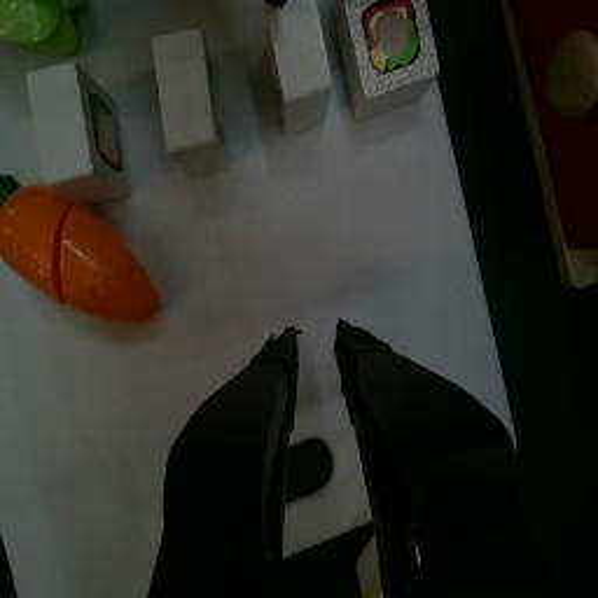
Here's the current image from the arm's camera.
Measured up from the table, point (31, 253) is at thirty-one millimetres.
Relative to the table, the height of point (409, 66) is twenty-five millimetres.
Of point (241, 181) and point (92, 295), point (92, 295) is higher.
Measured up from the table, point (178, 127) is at thirty-eight millimetres.
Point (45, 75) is thirty-four millimetres above the table.
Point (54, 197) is twenty-four millimetres above the table.
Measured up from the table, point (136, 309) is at nineteen millimetres.
